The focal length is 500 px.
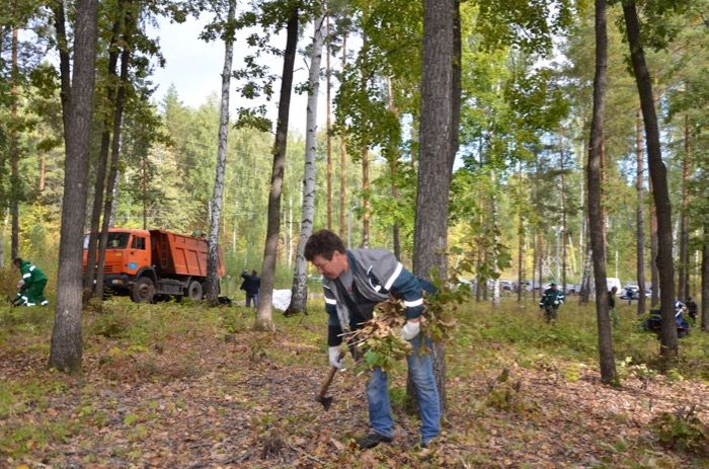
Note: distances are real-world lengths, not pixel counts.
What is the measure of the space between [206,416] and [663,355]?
845 centimetres

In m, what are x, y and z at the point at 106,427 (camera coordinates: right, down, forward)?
(-2.56, 2.00, 5.19)

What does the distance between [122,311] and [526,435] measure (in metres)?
10.8

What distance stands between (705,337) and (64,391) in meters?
16.0

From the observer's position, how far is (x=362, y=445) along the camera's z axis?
4.42 metres

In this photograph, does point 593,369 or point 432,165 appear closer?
point 432,165

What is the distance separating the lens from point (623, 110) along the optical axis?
21.7m

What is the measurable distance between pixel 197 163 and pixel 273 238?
36049mm

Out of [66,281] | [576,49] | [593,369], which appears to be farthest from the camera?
[576,49]

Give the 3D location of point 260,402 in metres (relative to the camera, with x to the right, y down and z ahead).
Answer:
(-1.15, 2.06, 6.18)

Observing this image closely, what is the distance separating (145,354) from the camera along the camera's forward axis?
342 inches

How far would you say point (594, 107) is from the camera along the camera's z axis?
842cm

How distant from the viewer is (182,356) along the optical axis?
8812 mm

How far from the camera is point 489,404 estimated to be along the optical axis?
6238 mm

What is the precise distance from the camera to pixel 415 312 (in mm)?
3936

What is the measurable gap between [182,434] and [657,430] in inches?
205

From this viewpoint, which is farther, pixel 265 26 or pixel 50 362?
pixel 265 26

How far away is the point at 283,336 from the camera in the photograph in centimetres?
1120

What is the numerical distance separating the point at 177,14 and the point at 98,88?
2936mm

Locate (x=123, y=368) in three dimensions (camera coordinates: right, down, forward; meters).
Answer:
(-3.46, 2.00, 7.53)

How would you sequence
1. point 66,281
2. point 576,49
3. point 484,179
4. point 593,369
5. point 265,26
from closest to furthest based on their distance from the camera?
point 66,281 → point 593,369 → point 265,26 → point 484,179 → point 576,49

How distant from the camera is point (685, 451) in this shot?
5.11 meters

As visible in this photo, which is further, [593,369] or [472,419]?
[593,369]
